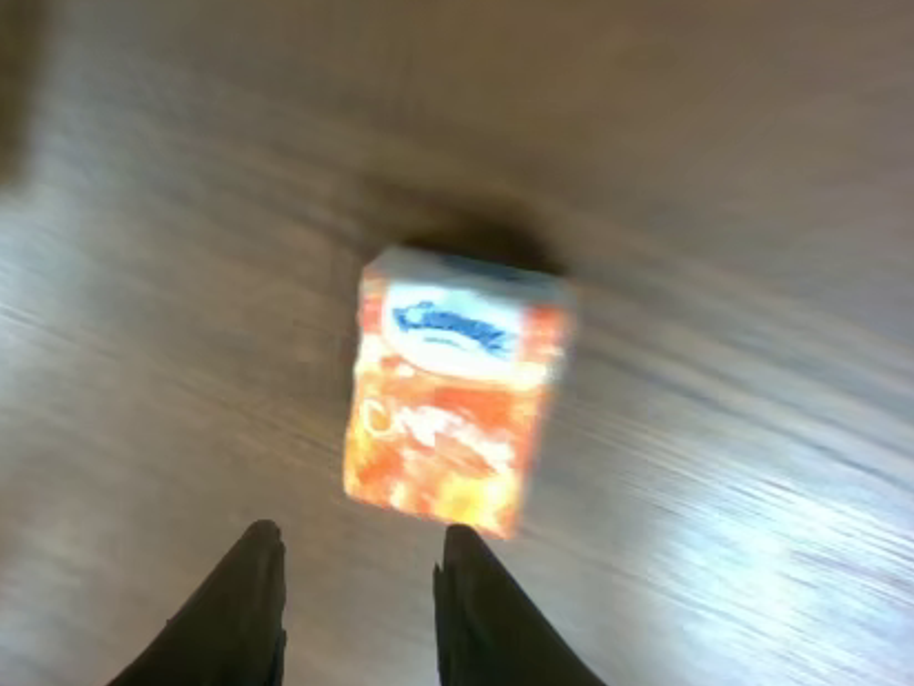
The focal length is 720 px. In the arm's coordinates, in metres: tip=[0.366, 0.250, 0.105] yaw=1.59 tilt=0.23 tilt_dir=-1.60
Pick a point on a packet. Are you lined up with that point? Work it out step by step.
Packet: at (464, 320)
Spot straight below the gripper: (434, 320)
Offset right in the picture ≈ 0.006 m
Offset up in the picture ≈ 0.001 m
Picture right, in the arm's axes = (cos(yaw), sin(yaw)) = (cos(1.59), sin(1.59)) = (-0.019, 1.000)
Picture up, in the arm's axes = (-sin(yaw), cos(yaw)) = (-1.000, -0.019)
Move = offset right · picture right + offset up · picture up = 0.006 · (-0.019, 1.000) + 0.001 · (-1.000, -0.019) = (-0.001, 0.006) m
New position = tip + move = (0.366, 0.250) + (-0.001, 0.006) = (0.365, 0.256) m
Distance to move = √((-0.001)² + 0.006²) = 0.006 m
Lined up (within 0.02 m)? 0.006 < 0.02, so yes
